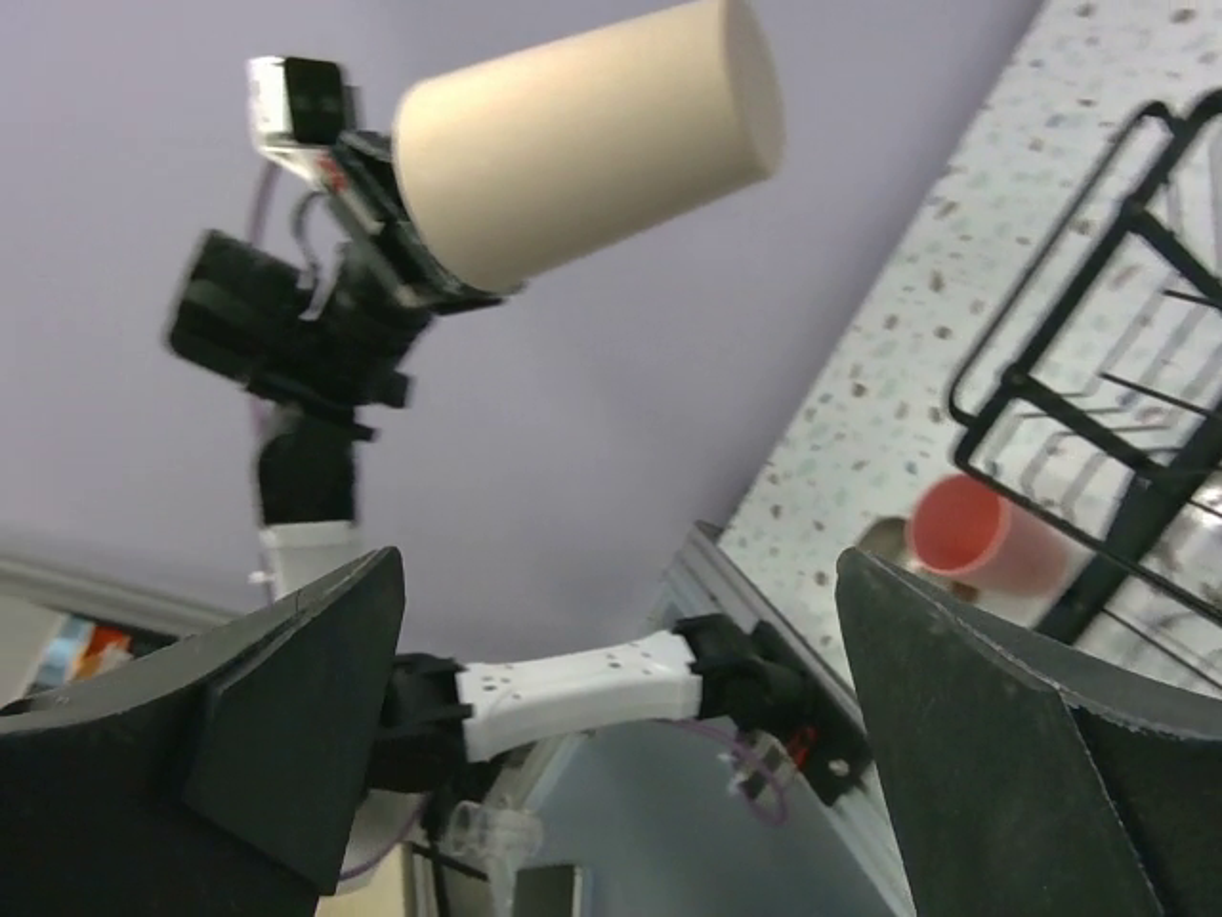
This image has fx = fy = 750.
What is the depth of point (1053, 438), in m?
0.609
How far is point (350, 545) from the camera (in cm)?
46.7
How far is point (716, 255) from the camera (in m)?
0.825
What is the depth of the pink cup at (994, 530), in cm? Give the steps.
Actual span ≈ 6.3 cm
Edges: (968, 583), (1009, 501)
Span in pixels = sqrt((1009 - 968)^2 + (583 - 501)^2) = 92 px
Depth = focal length * actual span / span in pixels = 750 * 6.3 / 92 = 51.4 cm
